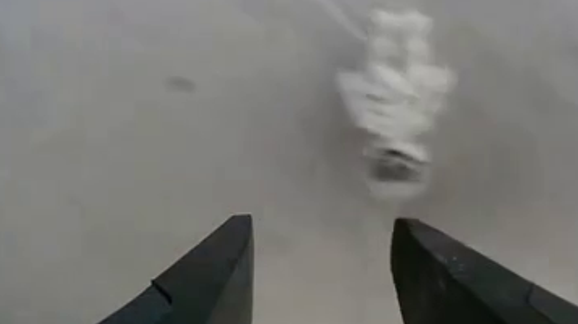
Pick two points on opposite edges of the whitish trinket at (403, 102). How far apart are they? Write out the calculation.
True span: about 3.5 cm
Opposite edges: (373, 10), (427, 176)
Span in the image = sqrt((427 - 373)^2 + (176 - 10)^2) = 175 px
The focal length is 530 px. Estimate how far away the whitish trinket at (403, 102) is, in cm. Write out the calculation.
Distance from the camera = focal length * true span / span in the image = 530 * 3.5 / 175 = 10.6 cm
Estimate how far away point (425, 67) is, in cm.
10.0
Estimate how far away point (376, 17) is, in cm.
10.2
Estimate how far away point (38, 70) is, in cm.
12.9
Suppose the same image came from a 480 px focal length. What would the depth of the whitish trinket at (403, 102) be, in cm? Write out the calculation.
Distance from the camera = focal length * true span / span in the image = 480 * 3.5 / 175 = 9.6 cm
